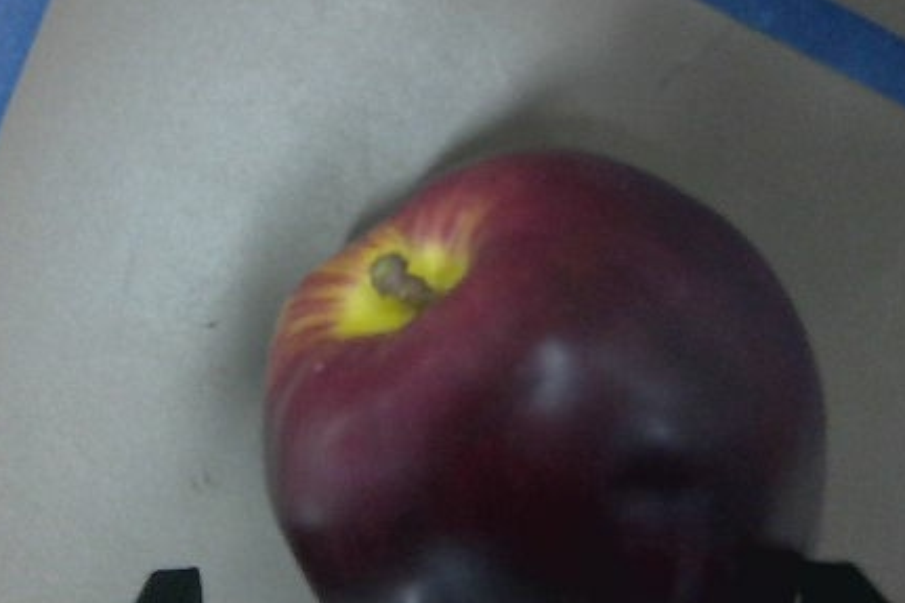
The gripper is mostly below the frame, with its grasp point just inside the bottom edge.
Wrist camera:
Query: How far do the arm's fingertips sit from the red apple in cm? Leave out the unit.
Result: 4.8
